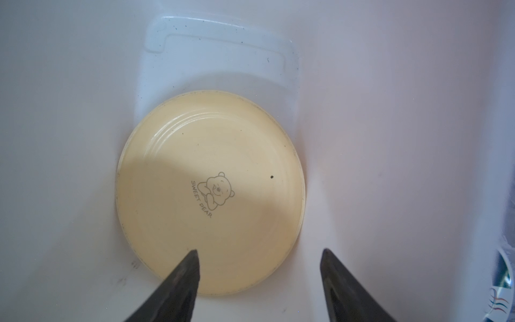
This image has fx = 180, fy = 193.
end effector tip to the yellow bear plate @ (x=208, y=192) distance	112 mm
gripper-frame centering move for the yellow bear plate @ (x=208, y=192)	51 mm to the left; 30 mm down
